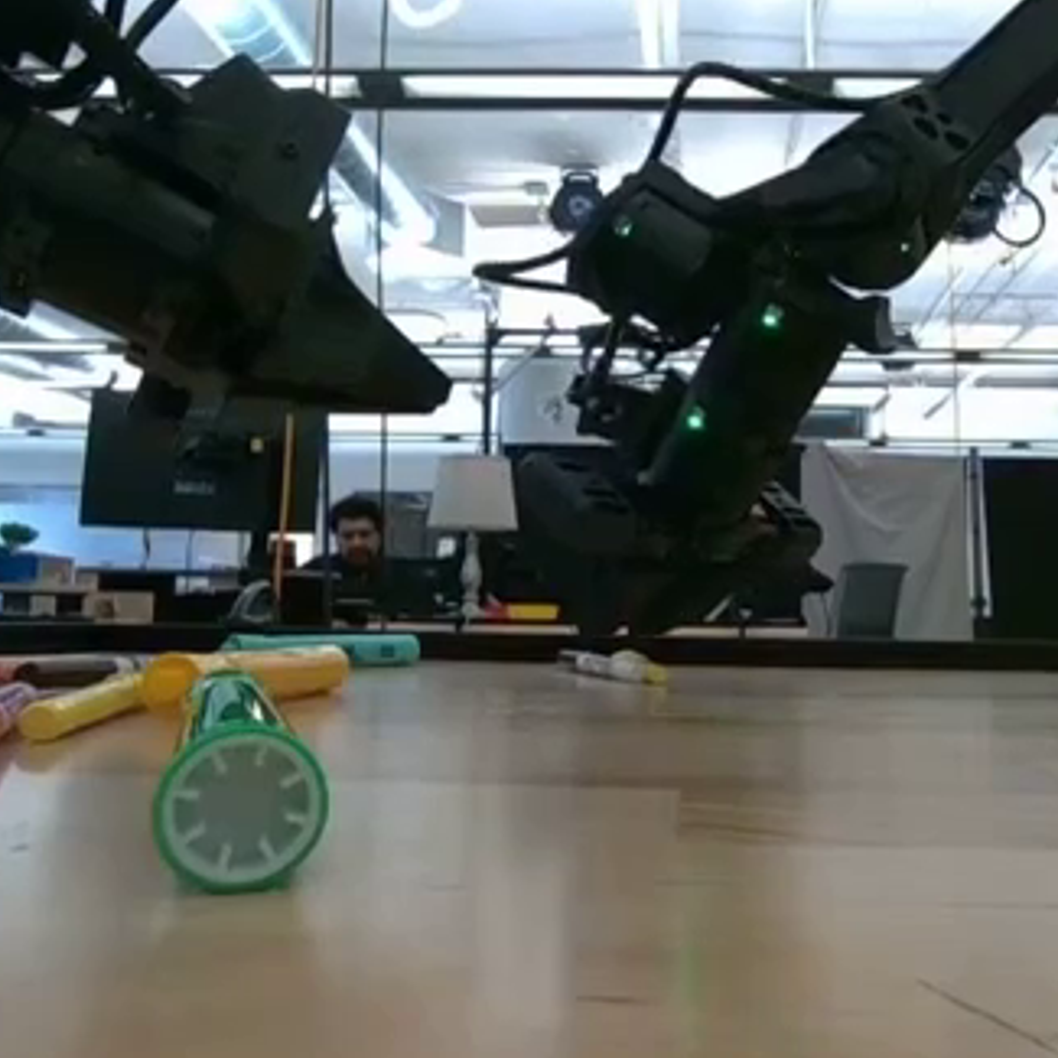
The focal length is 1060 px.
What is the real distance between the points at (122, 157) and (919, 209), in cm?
30.8
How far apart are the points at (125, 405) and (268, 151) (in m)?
0.167
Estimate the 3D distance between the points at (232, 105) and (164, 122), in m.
0.024
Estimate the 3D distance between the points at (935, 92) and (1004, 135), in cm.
4.2
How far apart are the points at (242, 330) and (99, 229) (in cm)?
6.6
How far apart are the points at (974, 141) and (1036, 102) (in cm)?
4.6
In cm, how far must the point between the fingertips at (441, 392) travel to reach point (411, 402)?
1.2
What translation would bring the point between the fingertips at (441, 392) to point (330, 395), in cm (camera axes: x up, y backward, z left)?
-0.3, 1.7, 3.7
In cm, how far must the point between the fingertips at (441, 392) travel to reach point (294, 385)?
5.3
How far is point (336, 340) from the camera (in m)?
0.371
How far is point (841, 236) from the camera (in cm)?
46.3
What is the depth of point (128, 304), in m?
0.341
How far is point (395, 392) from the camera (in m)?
0.390
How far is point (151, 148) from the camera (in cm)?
34.5
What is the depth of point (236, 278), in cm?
30.6
